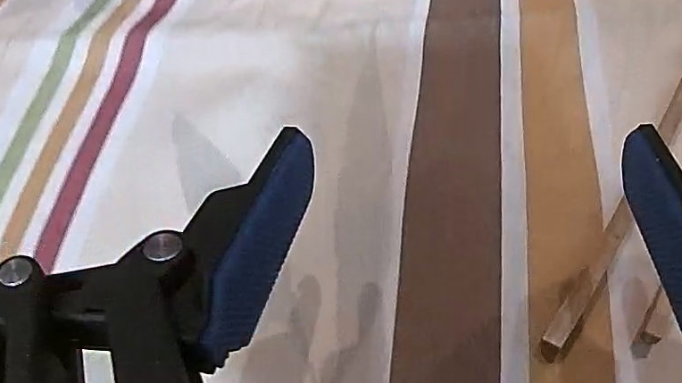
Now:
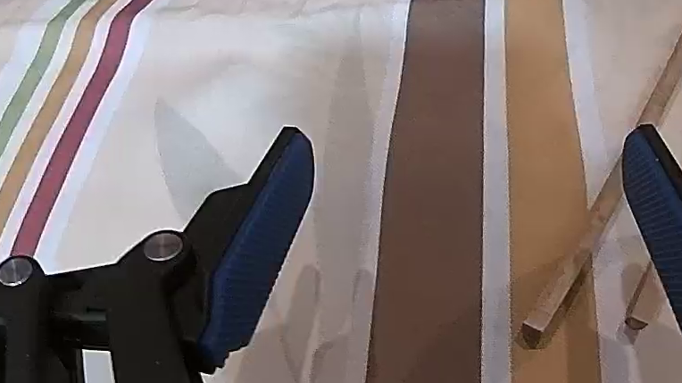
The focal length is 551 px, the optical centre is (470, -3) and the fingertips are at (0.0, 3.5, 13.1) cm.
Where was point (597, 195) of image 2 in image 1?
[613, 214]
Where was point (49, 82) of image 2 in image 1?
[64, 95]
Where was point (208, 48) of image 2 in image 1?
[224, 62]
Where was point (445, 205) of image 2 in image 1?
[464, 223]
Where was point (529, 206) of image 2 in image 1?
[545, 223]
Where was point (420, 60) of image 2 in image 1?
[437, 79]
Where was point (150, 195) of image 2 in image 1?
[169, 208]
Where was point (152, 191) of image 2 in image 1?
[171, 205]
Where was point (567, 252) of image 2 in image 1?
[583, 269]
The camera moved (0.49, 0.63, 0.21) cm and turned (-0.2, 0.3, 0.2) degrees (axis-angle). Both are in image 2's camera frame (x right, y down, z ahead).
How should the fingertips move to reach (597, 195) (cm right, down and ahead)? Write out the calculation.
Match in image 1: (613, 214)
Lens distortion: too large to triangulate
Estimated depth ≈ 16.3 cm
Right of the camera ≈ 4.0 cm
Down from the camera ≈ 6.2 cm
Offset = (right, down, depth) − fingertips = (4.0, 6.2, 16.3) − (0.0, 3.5, 13.1) = (4.0, 2.7, 3.2) cm
Is that point where the fingertips would close? no
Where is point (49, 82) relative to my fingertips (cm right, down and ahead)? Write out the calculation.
Match in image 1: (64, 95)
Lens distortion: too large to triangulate
Estimated depth ≈ 18.6 cm
Right of the camera ≈ -18.3 cm
Down from the camera ≈ 3.7 cm
Offset = (right, down, depth) − fingertips = (-18.3, 3.7, 18.6) − (0.0, 3.5, 13.1) = (-18.3, 0.2, 5.5) cm
Is that point where the fingertips would close? no
